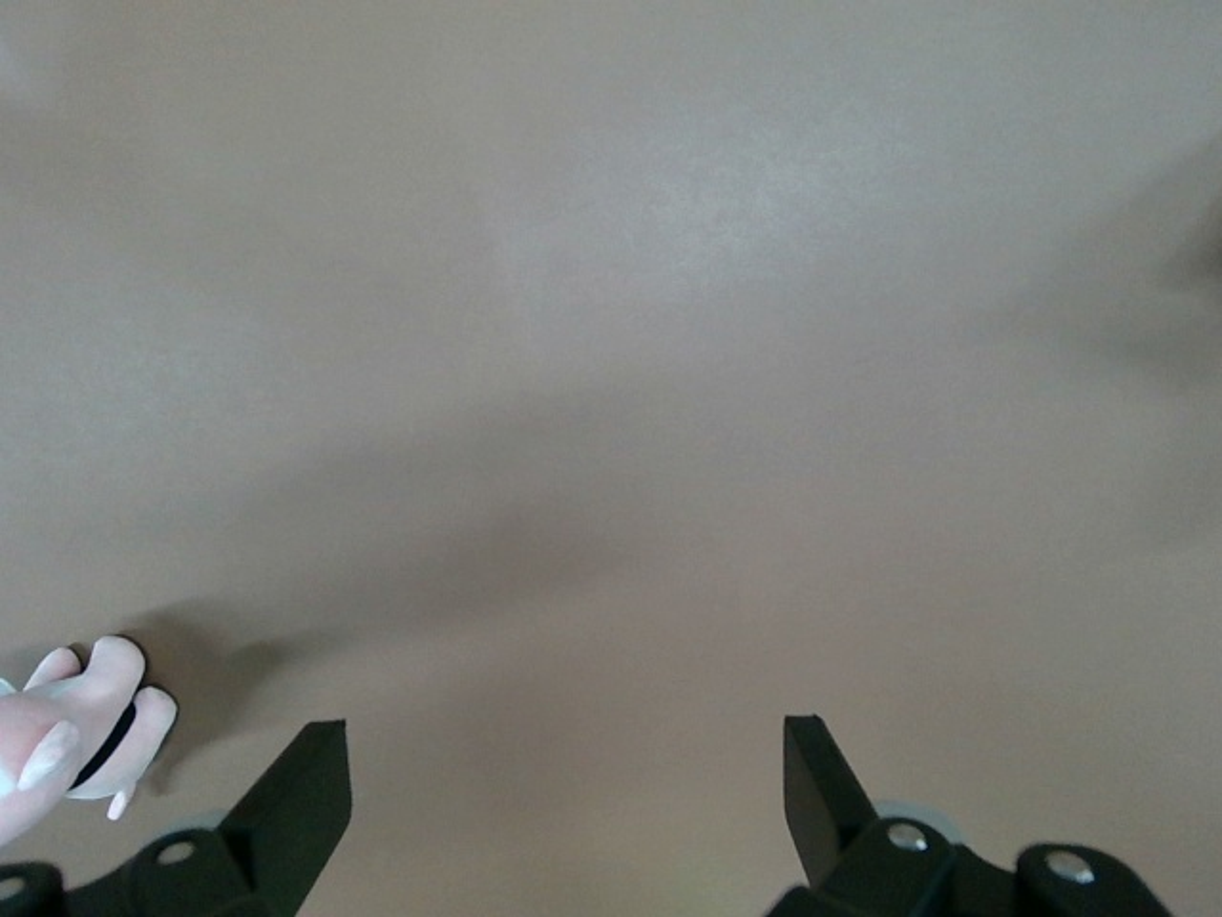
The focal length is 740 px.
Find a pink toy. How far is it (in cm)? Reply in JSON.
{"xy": [83, 734], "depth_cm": 52.6}
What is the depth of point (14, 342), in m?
0.548
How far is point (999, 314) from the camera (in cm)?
54.1
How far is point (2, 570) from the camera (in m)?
0.584
